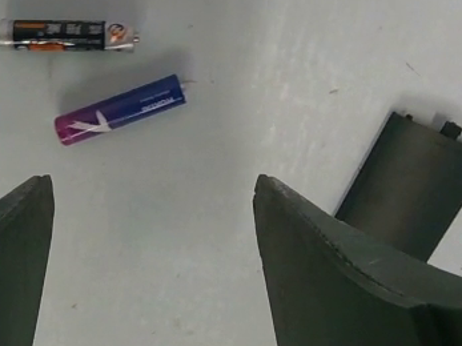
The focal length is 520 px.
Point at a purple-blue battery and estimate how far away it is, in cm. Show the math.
Position in the image: (80, 125)
Opposite edges: (58, 133), (182, 88)
Apparent span = sqrt((182 - 58)**2 + (133 - 88)**2) = 132 px
True span ~ 4.3 cm
Depth = focal length * true span / apparent span = 520 * 4.3 / 132 = 16.9 cm
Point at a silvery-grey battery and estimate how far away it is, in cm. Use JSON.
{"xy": [19, 33], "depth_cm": 16.0}
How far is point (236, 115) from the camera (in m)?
0.18
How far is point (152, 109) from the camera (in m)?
0.17
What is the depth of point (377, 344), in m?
0.07
